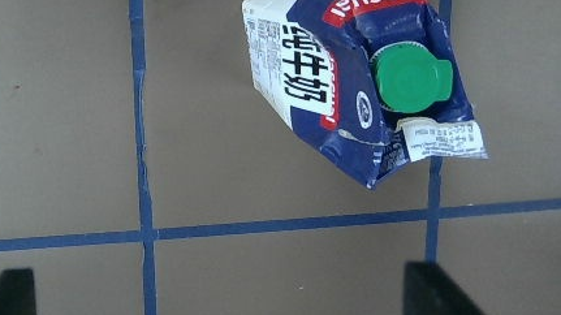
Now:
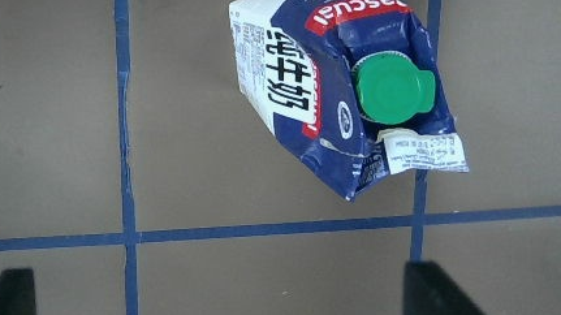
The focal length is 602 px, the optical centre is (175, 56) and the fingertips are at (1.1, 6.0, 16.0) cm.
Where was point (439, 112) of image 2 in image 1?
[457, 100]
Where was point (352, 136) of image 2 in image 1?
[371, 125]
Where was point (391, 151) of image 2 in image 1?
[410, 139]
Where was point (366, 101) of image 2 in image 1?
[385, 91]
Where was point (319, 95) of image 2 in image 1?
[337, 87]
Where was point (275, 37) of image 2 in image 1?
[291, 31]
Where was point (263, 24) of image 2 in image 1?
[279, 19]
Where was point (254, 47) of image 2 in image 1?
[269, 43]
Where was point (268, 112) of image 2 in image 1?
[285, 106]
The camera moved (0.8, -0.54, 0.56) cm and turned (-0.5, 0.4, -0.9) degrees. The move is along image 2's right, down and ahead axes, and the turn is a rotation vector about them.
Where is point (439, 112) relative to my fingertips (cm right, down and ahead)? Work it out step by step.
In image 1: (457, 100)
Lens distortion: small
Without the rotation = (457, 100) rotated by (0.5, -0.4, 0.9) degrees = (451, 99)
Disparity in y = 99 - 112 = -13 px
Pixels from centre = 99 - 56 = 43 px
Depth = (focal length · move down - pixels from centre · move ahead) / disparity = (602 · (-0.54) - 43 · 0.56) / (-13) = (-325.08 - 24.08) / (-13) = -349.16 / (-13) = 26.9 cm
Right of the camera = (x - centre x) · depth / focal length = (439 - 175) · 26.9 / 602 = 11.8 cm
Down from the camera = (y - centre y) · depth / focal length = (112 - 56) · 26.9 / 602 = 2.5 cm
From the fingertips = (right, down, depth) - fingertips = (11.8, 2.5, 26.9) - (1.1, 6.0, 16.0) = (10.7, -3.5, 10.9) cm
Between the fingers? no
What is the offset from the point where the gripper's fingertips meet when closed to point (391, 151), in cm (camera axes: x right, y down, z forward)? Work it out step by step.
In image 1: (410, 139)
Lens distortion: small
Without the rotation = (410, 139) rotated by (0.5, -0.4, 0.9) degrees = (404, 137)
Disparity in y = 137 - 151 = -14 px
Pixels from centre = 137 - 56 = 81 px
Depth = (focal length · move down - pixels from centre · move ahead) / disparity = (602 · (-0.54) - 81 · 0.56) / (-14) = (-325.08 - 45.36) / (-14) = -370.44 / (-14) = 26.5 cm
Right of the camera = (x - centre x) · depth / focal length = (391 - 175) · 26.5 / 602 = 9.5 cm
Down from the camera = (y - centre y) · depth / focal length = (151 - 56) · 26.5 / 602 = 4.2 cm
From the fingertips = (right, down, depth) - fingertips = (9.5, 4.2, 26.5) - (1.1, 6.0, 16.0) = (8.4, -1.8, 10.5) cm
Between the fingers? no
